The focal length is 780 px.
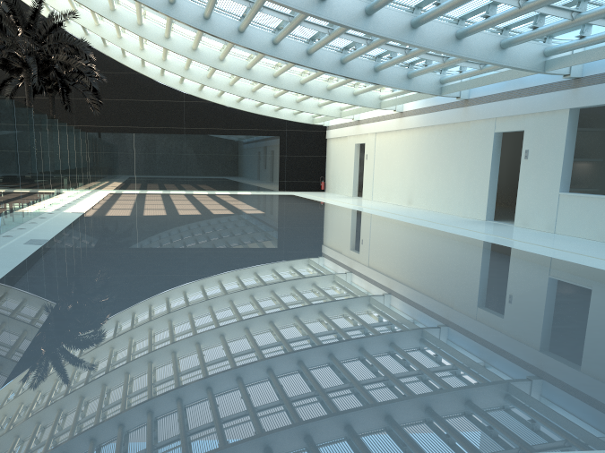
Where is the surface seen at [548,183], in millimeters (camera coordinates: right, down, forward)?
(5569, -890, 18699)

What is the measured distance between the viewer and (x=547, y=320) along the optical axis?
312 inches

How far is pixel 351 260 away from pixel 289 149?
96.4ft

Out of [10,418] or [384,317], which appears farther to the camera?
[384,317]

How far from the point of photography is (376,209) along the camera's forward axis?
2693 cm

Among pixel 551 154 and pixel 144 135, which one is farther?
pixel 144 135

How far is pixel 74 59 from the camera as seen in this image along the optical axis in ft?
90.1

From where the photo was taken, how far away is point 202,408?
15.5ft

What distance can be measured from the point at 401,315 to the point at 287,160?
112 ft

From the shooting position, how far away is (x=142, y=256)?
41.5 feet

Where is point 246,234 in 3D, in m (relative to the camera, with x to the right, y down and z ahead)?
(-1.19, 0.17, 17.08)

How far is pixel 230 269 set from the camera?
36.9 ft

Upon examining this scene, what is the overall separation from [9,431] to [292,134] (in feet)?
125

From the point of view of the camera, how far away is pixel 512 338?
703 centimetres

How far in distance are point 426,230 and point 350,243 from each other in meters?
4.10

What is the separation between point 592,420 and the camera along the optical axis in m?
4.71

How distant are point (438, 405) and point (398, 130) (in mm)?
25813

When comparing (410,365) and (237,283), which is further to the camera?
(237,283)

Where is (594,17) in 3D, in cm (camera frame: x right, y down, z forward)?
(465, -322, 1387)

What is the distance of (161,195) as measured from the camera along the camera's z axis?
35.4m

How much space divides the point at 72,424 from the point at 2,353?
197 cm

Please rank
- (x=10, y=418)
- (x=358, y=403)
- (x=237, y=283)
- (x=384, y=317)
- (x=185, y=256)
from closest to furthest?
(x=10, y=418) < (x=358, y=403) < (x=384, y=317) < (x=237, y=283) < (x=185, y=256)

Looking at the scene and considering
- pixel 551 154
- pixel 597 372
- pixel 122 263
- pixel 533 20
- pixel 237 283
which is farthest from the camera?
pixel 551 154
